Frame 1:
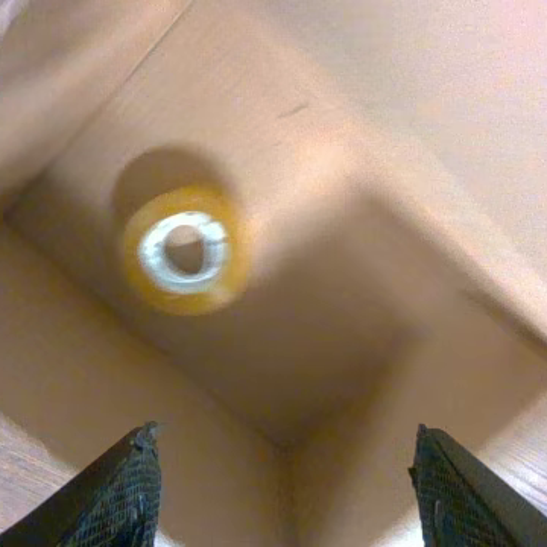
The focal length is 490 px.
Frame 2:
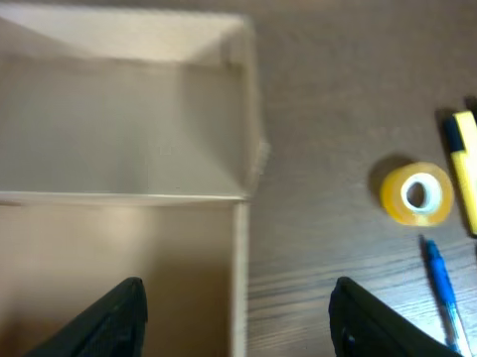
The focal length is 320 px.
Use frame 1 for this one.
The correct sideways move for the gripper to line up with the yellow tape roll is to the left.
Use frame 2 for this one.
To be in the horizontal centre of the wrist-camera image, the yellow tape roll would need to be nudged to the left.
